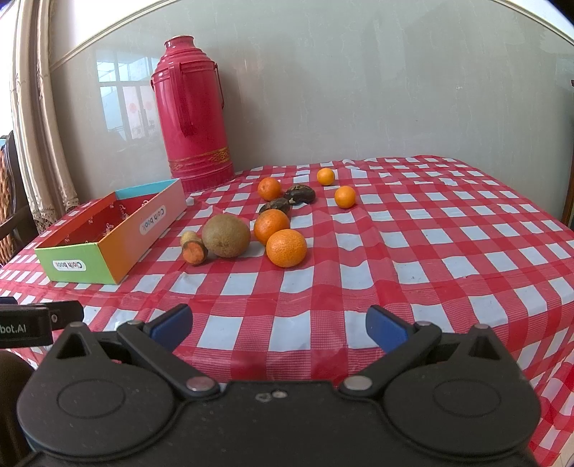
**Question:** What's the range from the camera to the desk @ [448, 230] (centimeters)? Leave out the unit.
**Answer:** 27.9

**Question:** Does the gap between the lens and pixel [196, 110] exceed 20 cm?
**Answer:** Yes

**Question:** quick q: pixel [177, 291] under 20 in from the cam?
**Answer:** Yes

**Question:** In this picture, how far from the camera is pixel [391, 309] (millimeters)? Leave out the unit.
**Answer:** 184

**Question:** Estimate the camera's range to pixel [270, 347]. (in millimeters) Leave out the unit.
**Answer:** 179

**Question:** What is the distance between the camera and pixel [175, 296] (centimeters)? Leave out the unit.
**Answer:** 24.0

